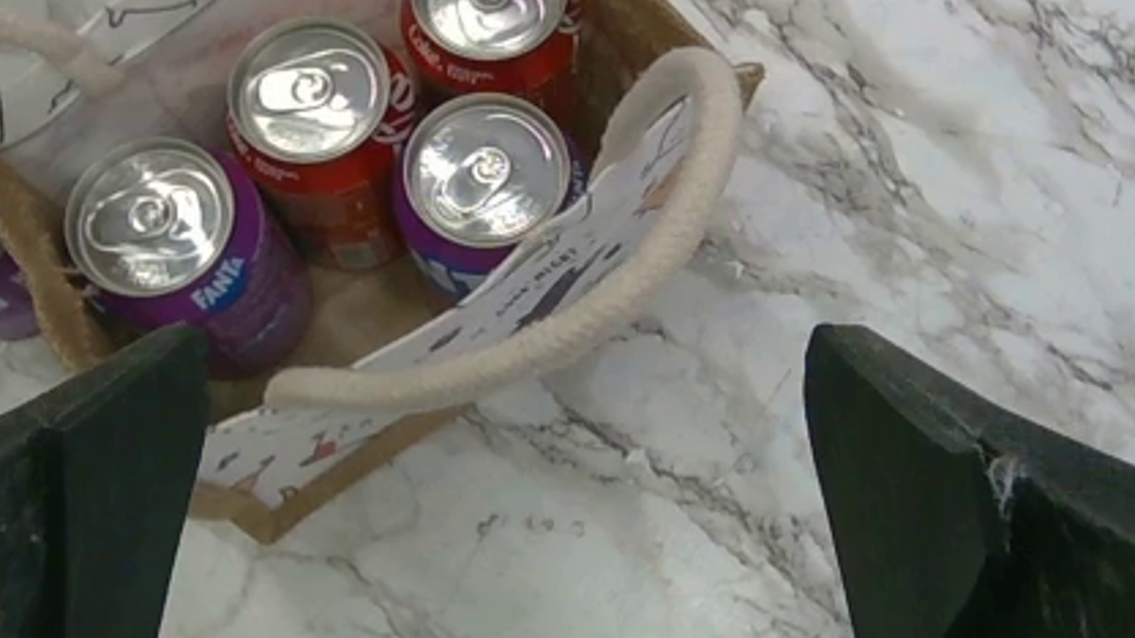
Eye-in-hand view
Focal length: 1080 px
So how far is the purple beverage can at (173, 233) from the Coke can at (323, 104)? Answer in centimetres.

6.3 cm

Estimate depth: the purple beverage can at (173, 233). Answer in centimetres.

34.3 cm

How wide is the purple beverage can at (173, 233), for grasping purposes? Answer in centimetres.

5.8 cm

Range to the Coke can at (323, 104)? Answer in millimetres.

356 mm

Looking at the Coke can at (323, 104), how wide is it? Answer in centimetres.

5.4 cm

